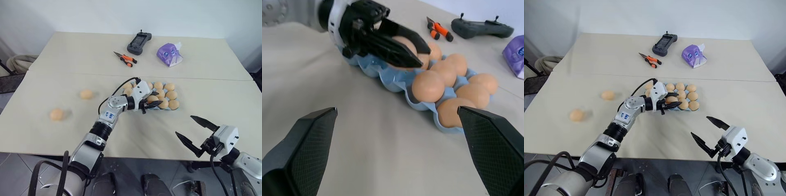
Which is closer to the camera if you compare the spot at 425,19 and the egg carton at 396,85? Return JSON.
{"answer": "egg carton at 396,85"}

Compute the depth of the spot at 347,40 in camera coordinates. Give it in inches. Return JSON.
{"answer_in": 8.5}

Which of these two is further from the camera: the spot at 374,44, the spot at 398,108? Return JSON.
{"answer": "spot at 398,108"}

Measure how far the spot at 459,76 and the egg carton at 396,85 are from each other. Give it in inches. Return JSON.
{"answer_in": 4.3}

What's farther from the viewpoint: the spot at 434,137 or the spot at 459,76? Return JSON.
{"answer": "spot at 459,76"}

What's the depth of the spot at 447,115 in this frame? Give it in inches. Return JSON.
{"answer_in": 8.6}

